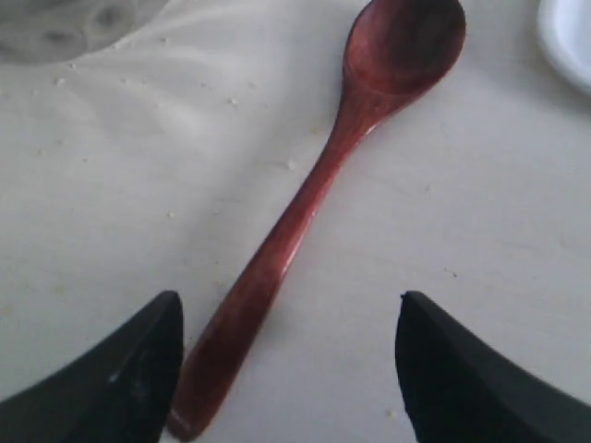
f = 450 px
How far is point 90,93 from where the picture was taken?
Approximately 18.0 centimeters
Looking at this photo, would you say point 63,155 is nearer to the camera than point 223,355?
No
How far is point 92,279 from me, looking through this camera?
Approximately 15.0 centimeters
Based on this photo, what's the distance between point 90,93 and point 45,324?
Approximately 8.9 centimeters
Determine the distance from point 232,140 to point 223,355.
Approximately 7.8 centimeters
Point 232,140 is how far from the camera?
Approximately 17.3 centimeters
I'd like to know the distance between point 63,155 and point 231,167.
Approximately 6.2 centimeters
